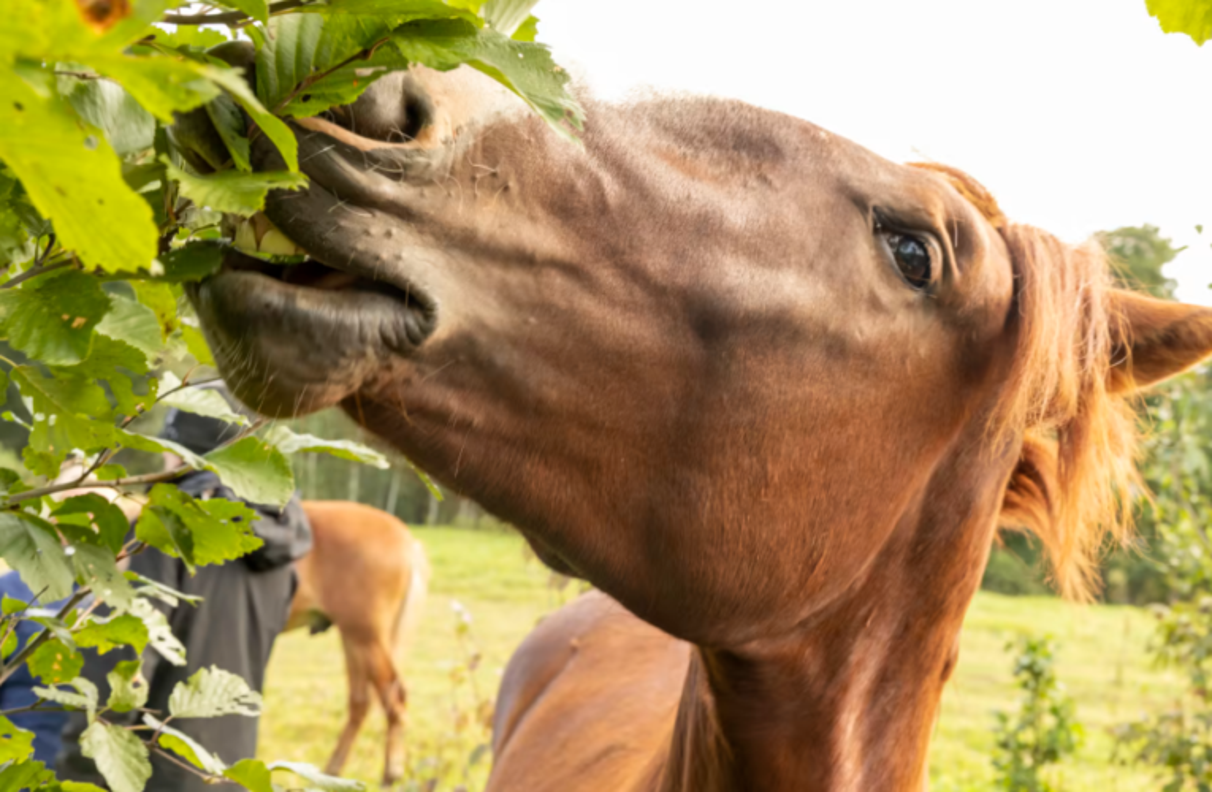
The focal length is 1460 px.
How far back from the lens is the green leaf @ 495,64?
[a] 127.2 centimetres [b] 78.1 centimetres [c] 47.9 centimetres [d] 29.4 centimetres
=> [b]
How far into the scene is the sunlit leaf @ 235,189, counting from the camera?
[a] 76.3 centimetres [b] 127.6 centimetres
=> [a]
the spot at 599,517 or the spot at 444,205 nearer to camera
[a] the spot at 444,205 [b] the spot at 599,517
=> [a]
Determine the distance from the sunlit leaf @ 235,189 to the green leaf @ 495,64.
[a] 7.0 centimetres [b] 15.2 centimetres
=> [b]
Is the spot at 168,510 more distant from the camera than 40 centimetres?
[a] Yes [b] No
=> [a]
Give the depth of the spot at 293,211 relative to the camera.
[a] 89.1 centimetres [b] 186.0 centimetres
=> [a]
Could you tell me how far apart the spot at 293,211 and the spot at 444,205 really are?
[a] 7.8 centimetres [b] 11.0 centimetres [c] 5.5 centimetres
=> [b]
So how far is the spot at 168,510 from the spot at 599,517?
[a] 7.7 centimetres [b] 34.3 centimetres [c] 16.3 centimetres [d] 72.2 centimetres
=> [b]
